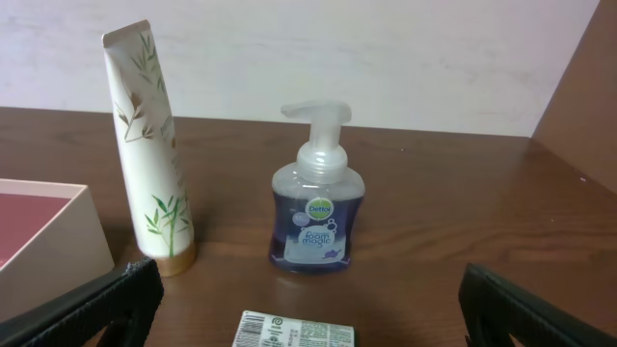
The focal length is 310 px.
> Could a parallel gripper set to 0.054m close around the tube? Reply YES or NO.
YES
